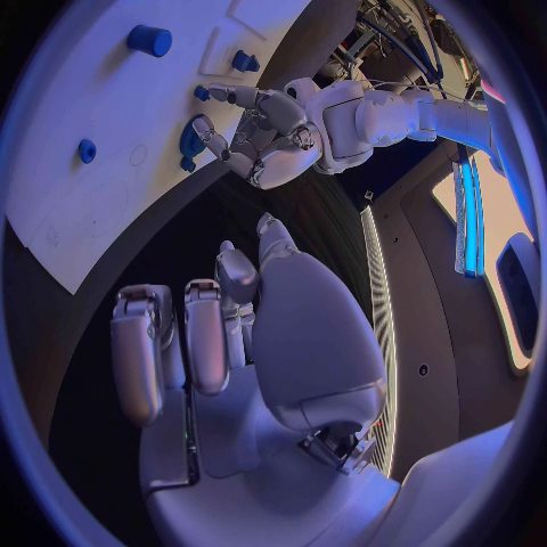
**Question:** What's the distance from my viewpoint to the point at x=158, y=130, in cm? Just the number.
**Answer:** 12.4

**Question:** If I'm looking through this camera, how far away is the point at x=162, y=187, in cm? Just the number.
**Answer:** 20.0

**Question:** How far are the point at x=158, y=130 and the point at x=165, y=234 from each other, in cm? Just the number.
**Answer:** 21.4

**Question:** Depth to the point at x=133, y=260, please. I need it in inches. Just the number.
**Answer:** 9.2

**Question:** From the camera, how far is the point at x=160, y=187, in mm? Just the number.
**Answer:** 194

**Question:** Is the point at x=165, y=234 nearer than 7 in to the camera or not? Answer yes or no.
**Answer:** no

